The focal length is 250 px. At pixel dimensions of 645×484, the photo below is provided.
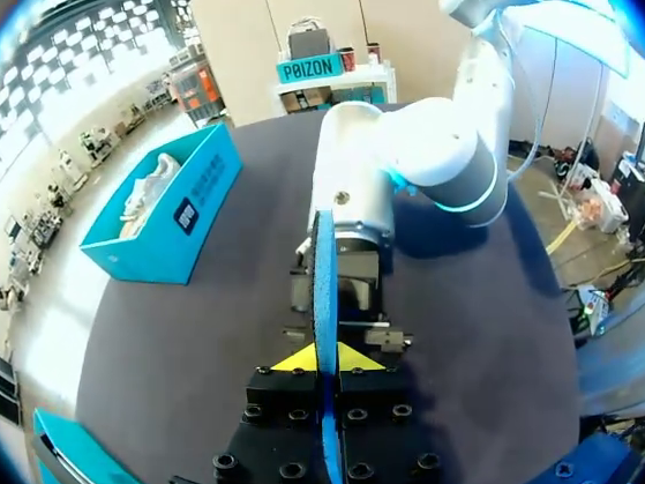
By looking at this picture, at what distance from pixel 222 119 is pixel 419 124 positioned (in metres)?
4.054

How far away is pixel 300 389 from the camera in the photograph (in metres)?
0.073

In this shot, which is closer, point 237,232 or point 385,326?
point 385,326

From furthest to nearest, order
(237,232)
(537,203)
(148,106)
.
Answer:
(148,106) > (537,203) > (237,232)

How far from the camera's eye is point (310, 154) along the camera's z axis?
0.577 metres

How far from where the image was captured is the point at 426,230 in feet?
1.203

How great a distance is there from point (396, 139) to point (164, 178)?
0.556 m

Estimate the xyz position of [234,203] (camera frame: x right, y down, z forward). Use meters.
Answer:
(-0.194, -0.085, 0.513)

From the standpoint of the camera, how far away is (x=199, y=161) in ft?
1.426

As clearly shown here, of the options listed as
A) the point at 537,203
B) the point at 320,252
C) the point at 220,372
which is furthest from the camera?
the point at 537,203

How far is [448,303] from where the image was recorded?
287mm

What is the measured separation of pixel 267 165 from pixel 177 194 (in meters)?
0.261

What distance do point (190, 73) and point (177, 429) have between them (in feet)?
14.299

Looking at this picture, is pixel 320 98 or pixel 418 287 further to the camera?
pixel 320 98

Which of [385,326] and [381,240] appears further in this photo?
[381,240]

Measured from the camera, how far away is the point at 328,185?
0.823ft

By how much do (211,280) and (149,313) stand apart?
0.161 m

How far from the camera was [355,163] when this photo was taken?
25.2cm

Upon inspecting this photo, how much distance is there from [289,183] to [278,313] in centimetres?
29.4

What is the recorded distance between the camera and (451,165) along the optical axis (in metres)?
0.192

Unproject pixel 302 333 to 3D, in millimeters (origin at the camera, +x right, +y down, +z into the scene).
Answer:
(-21, 95, 242)

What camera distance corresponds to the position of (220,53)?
66.36 inches

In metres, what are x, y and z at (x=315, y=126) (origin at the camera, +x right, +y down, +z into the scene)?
(-0.023, -0.350, 0.682)
